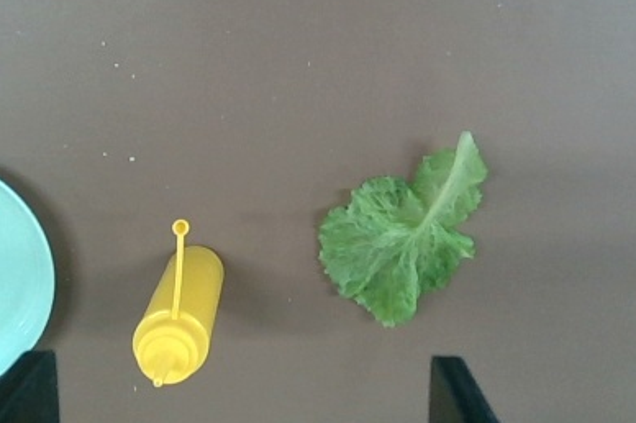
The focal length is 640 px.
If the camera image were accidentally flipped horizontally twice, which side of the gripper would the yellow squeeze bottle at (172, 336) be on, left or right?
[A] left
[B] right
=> A
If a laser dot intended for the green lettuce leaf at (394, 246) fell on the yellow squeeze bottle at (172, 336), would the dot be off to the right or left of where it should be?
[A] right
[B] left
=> B
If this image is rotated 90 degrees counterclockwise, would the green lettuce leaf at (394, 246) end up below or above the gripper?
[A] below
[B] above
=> B
